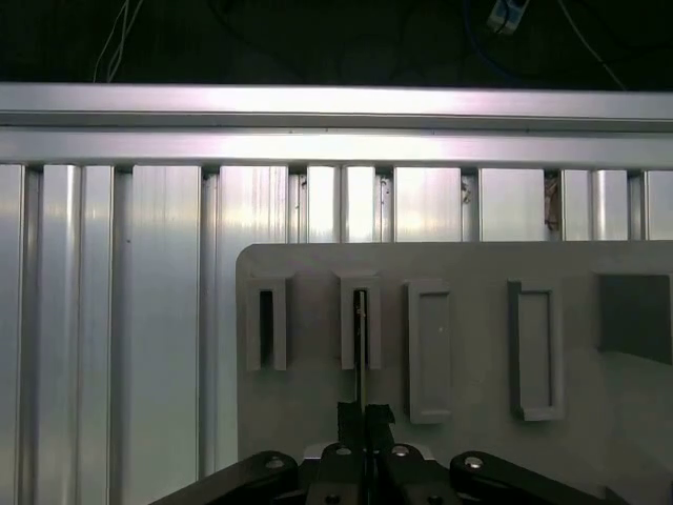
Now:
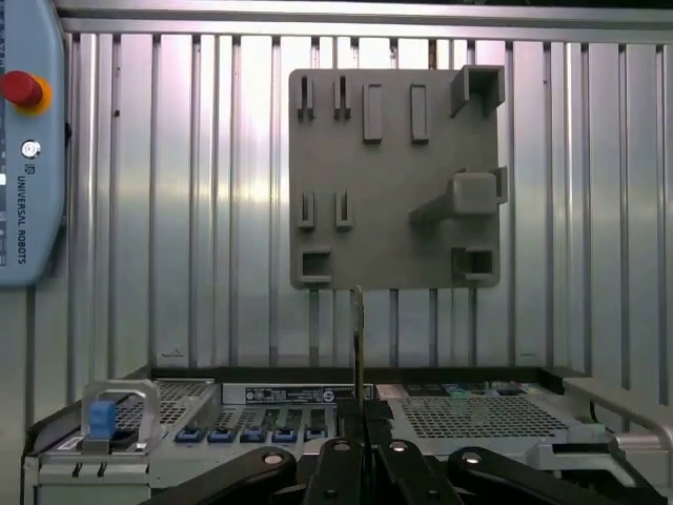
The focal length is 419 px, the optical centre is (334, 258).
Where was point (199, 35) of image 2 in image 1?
[39, 164]
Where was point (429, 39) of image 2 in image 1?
[546, 168]
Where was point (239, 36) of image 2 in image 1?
[128, 163]
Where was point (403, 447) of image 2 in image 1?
on the gripper
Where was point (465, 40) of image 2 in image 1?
[623, 170]
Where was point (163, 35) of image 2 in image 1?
out of view
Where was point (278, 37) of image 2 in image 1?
[213, 166]
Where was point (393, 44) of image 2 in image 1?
[467, 177]
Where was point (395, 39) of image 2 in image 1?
[473, 168]
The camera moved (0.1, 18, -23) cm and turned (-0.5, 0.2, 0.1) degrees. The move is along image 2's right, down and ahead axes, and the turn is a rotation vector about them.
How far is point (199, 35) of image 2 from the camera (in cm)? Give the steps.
Same point in image 1: (39, 164)
Lens distortion: small
Corrected for the turn = (39, 164) rotated by (0.5, -0.2, -0.1) degrees = (36, 160)
Disparity in x = 36 − 199 = -163 px
Pixels from centre = 36 − 334 = -298 px
Depth = (focal length × move right − pixels from centre × move ahead) / disparity = (419 × 0.1 − (-298) × (-23)) / (-163) = (41.9 − 6854) / (-163) = -6812.1 / (-163) = 41.8 cm
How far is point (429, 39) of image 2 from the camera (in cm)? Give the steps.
Same point in image 1: (546, 168)
Lens distortion: small
Corrected for the turn = (546, 168) rotated by (0.5, -0.2, -0.1) degrees = (544, 164)
Disparity in y = 164 − 39 = 125 px
Pixels from centre = 164 − 258 = -94 px
Depth = (focal length × move down − pixels from centre × move ahead) / disparity = (419 × 18 − (-94) × (-23)) / 125 = (7542 − 2162) / 125 = 5380 / 125 = 43.0 cm
